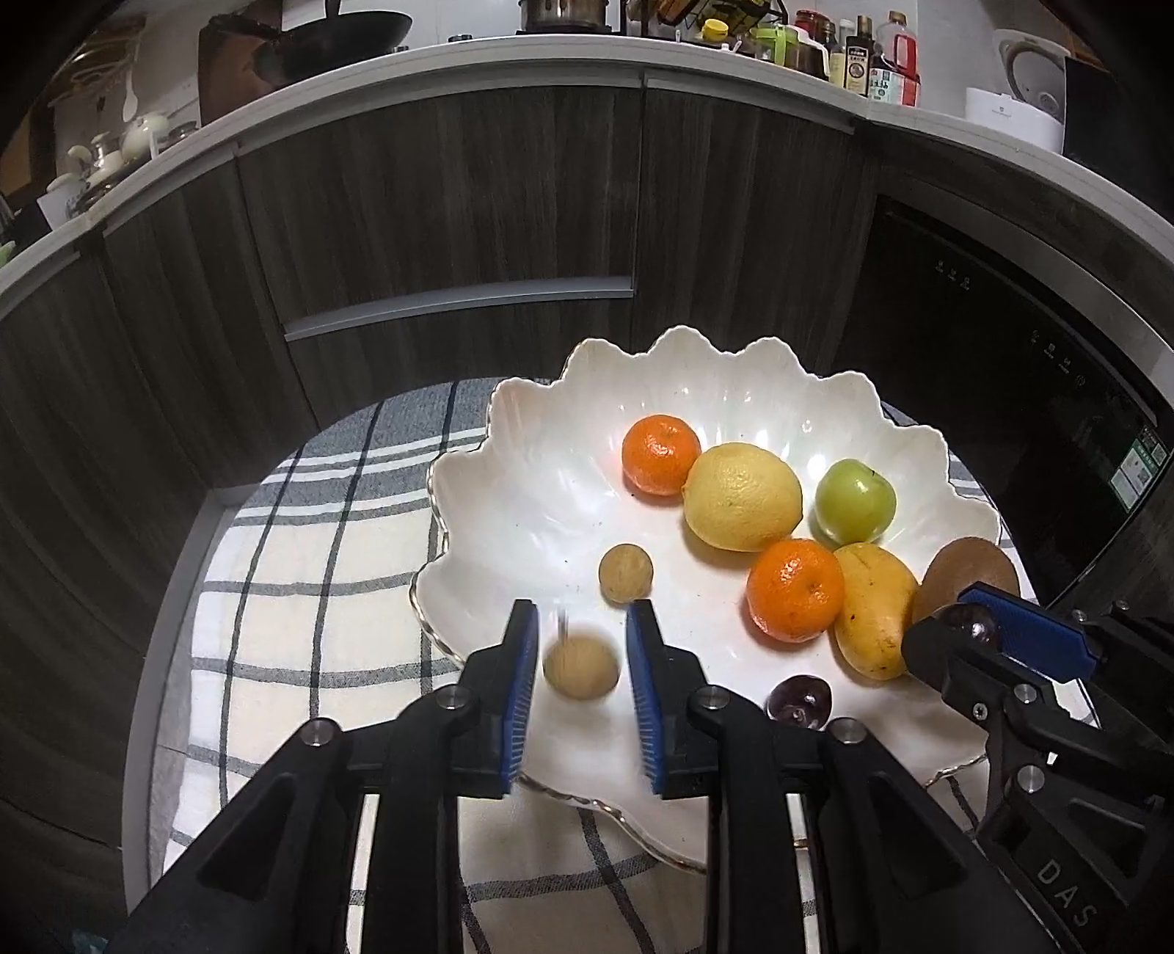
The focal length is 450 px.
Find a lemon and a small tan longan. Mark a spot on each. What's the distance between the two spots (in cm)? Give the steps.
Lemon: pixel (742, 497), depth ≈ 19.8 cm
Small tan longan: pixel (626, 574), depth ≈ 20.1 cm
Difference across the image ≈ 6.4 cm
Depth difference = 20.1 − 19.8 = 0.3 cm
Distance = √(difference across the image² + depth difference²) = √(6.4² + 0.3²) = 6.4 cm
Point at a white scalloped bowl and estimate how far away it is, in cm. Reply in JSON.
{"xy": [529, 470], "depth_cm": 23.2}
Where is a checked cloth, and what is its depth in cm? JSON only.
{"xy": [309, 558], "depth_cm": 23.6}
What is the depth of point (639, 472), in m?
0.239
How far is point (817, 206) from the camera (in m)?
0.555
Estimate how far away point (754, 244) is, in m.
0.612
